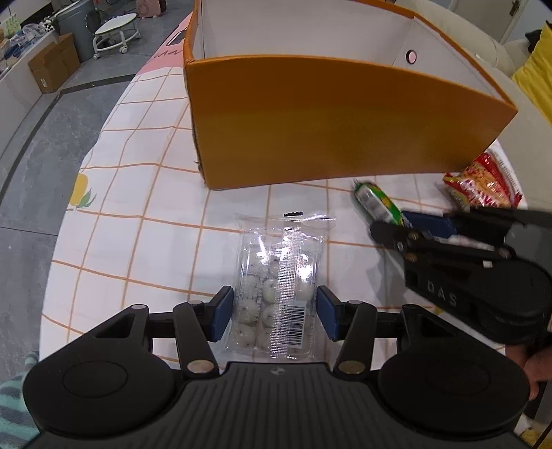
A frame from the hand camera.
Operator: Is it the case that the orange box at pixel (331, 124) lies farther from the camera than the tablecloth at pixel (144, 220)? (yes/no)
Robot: No.
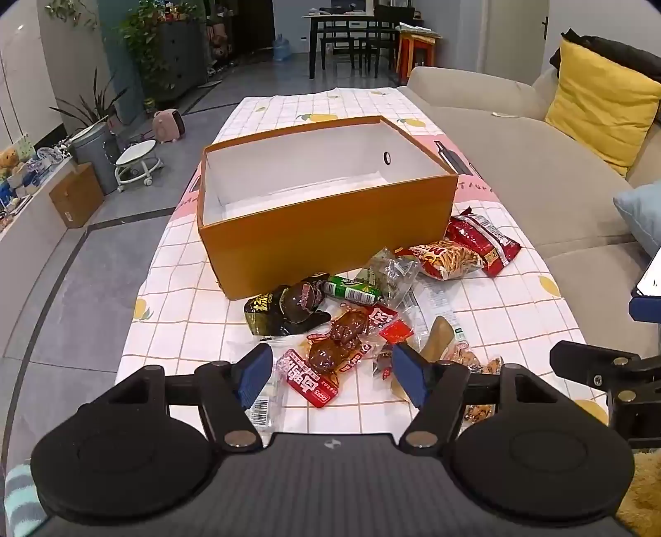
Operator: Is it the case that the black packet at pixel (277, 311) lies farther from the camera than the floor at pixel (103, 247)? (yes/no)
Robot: No.
